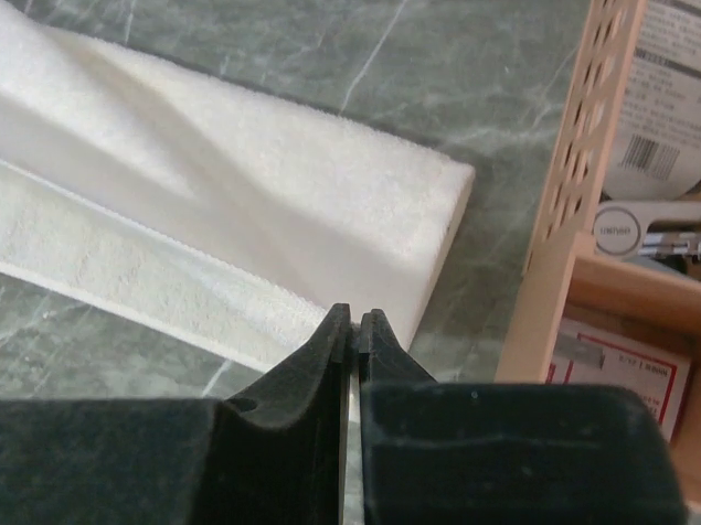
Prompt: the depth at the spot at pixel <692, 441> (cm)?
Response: Approximately 18.6 centimeters.

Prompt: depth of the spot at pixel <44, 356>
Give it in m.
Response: Roughly 0.263 meters from the viewpoint.

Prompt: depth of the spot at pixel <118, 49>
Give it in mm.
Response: Its depth is about 281 millimeters.

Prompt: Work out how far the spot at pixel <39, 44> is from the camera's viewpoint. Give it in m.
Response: I'd say 0.277 meters.

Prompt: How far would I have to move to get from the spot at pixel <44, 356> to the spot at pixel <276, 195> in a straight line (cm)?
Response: That's roughly 15.1 centimeters.

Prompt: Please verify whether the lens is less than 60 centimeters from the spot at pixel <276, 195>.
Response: Yes

